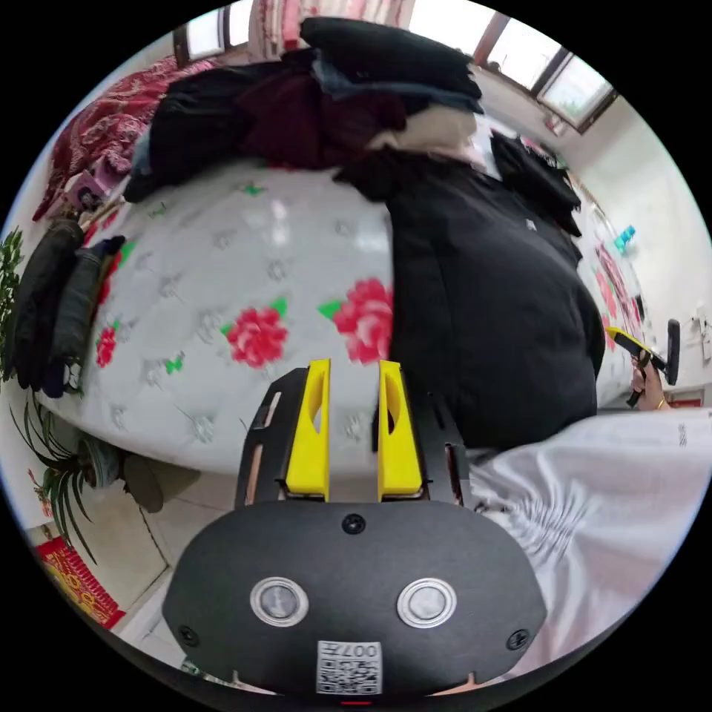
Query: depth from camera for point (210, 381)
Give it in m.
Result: Close to 0.273 m.
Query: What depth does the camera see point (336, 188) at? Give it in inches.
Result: Somewhere near 14.2 in.
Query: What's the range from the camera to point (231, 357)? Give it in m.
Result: Somewhere near 0.284 m.
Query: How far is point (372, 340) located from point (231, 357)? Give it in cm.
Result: I'd say 21.7 cm.
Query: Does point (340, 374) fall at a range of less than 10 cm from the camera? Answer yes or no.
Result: No
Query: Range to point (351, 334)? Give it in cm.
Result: About 31.0 cm from the camera.
